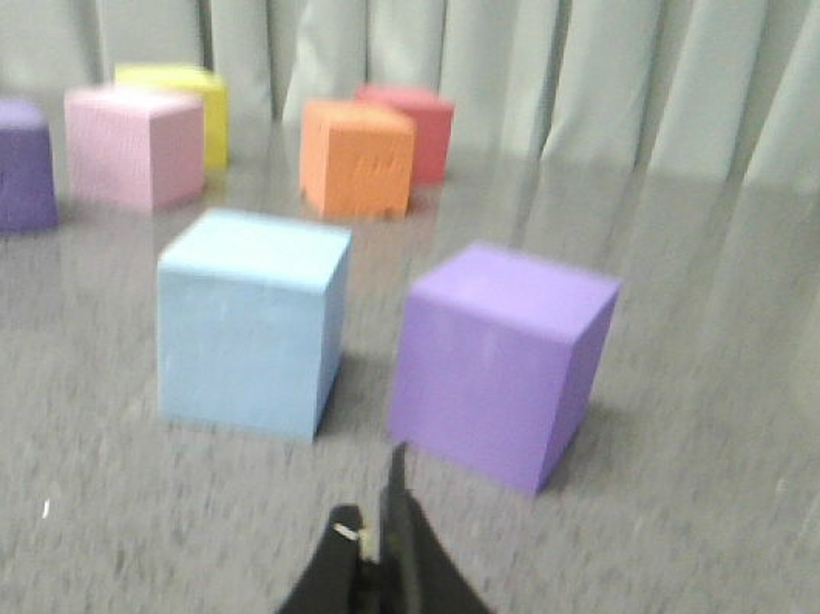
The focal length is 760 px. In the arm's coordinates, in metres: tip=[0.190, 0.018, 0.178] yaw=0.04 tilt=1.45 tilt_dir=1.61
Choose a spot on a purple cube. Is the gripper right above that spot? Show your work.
Purple cube: at (507, 327)
Going straight down, the gripper lands: below the picture
Error right in the picture ≈ 0.043 m
Error up in the picture ≈ 0.133 m
Picture right, in the arm's axes = (cos(yaw), sin(yaw)) = (cos(0.04), sin(0.04)) = (0.999, 0.040)
Picture up, in the arm's axes = (-sin(yaw), cos(yaw)) = (-0.040, 0.999)
Move = error right · picture right + error up · picture up = 0.043 · (0.999, 0.040) + 0.133 · (-0.040, 0.999) = (0.038, 0.135) m
Target = tip + move = (0.190, 0.018) + (0.038, 0.135) = (0.228, 0.153) m
Distance to move = √(0.038² + 0.135²) = 0.140 m
Lined up (within 0.02 m)? 0.140 ≥ 0.02, so no
